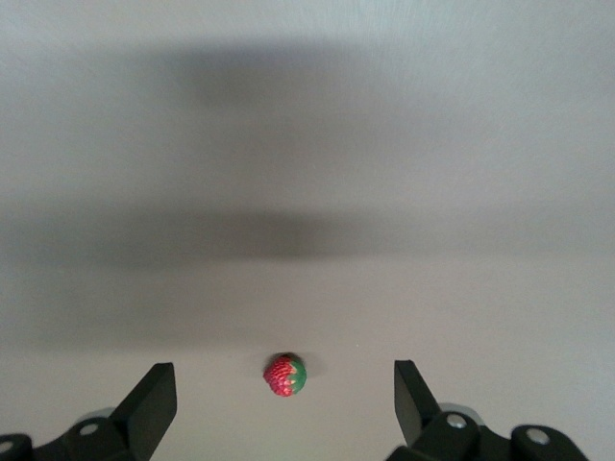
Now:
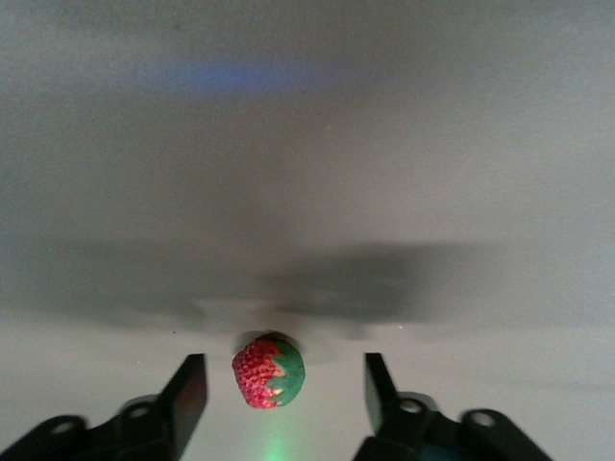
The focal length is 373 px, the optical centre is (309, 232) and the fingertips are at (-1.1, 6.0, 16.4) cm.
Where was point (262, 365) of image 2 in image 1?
[284, 368]
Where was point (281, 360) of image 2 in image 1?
[294, 364]
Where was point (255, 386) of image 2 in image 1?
[280, 379]
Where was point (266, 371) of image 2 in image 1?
[286, 370]
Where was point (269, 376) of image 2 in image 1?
[288, 373]
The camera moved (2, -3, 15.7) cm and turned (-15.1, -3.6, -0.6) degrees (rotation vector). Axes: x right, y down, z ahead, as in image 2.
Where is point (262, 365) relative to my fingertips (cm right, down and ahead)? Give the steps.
Same point in image 1: (284, 368)
Lens distortion: small
Without the rotation = (284, 368) rotated by (15.1, 3.6, 0.6) degrees = (308, 264)
Disparity in y = 264 − 365 = -101 px
Pixels from centre = 264 − 232 = 32 px
Depth = (focal length × move down − pixels from centre × move ahead) ÷ disparity = (373 × (-3) − 32 × 15.7) ÷ (-101) = (-1119 − 502.4) ÷ (-101) = -1621.4 ÷ (-101) = 16.1 cm
Right of the camera = (x − centre x) × depth ÷ focal length = (262 − 309) × 16.1 ÷ 373 = -2.0 cm
Down from the camera = (y − centre y) × depth ÷ focal length = (365 − 232) × 16.1 ÷ 373 = 5.7 cm
From the fingertips = (right, down, depth) − fingertips = (-2.0, 5.7, 16.1) − (-1.1, 6.0, 16.4) = (-0.9, -0.3, -0.3) cm
If I closed now, would that point be between the fingertips? yes
